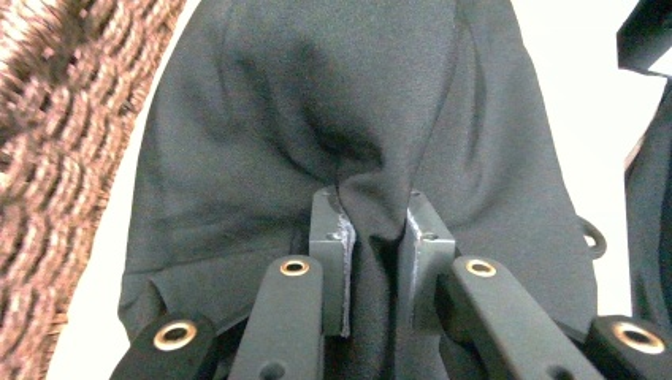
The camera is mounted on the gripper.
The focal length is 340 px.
| nearest pick (point (x=32, y=228), point (x=482, y=284)) | point (x=482, y=284) |
| nearest pick (point (x=232, y=154), point (x=94, y=155)) | point (x=232, y=154) |
| nearest pick (point (x=284, y=186), point (x=105, y=235)) | point (x=284, y=186) |
| depth to point (x=35, y=301) (centimeters) | 13.2 |
